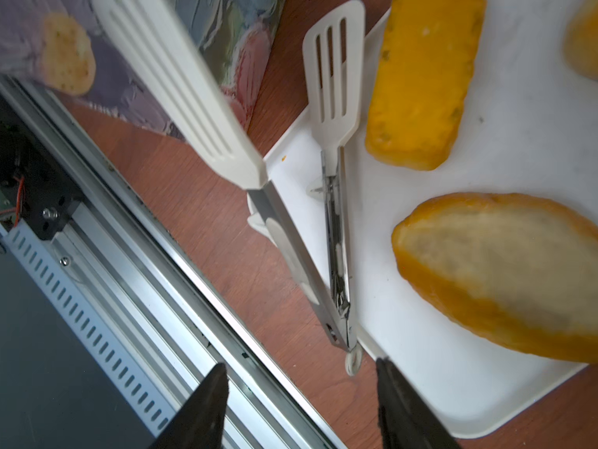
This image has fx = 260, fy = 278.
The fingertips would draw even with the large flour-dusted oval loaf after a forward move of 5.9 cm.
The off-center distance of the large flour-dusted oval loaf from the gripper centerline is 11.4 cm to the right.
